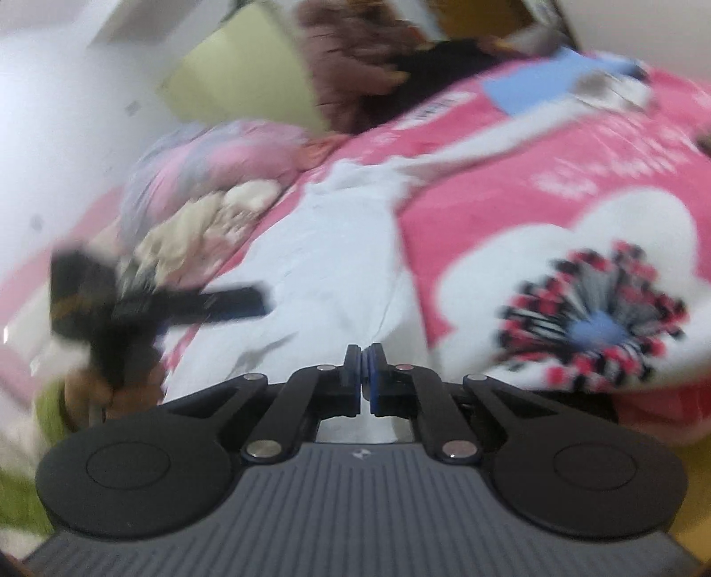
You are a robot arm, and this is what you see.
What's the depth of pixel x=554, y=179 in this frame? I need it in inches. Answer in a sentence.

The depth of pixel x=554, y=179 is 10.2in.

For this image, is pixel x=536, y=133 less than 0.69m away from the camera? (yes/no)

yes

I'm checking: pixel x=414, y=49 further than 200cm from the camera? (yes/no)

no

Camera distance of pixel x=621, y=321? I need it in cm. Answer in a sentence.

From the viewpoint of this photo, pixel x=621, y=321 is 14.8cm away.

